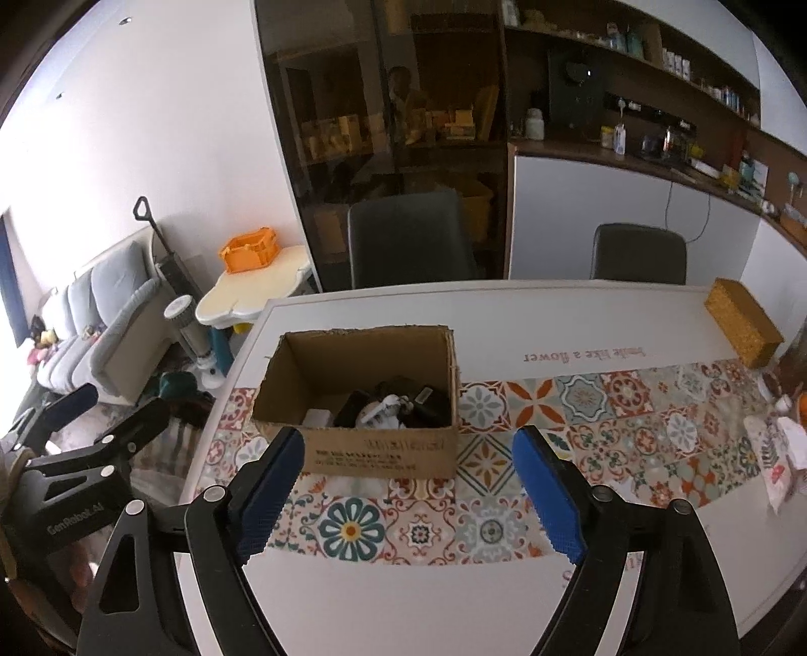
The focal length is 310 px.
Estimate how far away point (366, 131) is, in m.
0.969
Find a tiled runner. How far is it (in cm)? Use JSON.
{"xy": [662, 433], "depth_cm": 38.0}
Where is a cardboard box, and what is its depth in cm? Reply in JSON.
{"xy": [315, 370], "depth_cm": 46.7}
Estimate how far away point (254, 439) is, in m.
0.475
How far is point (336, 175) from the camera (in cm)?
109.7
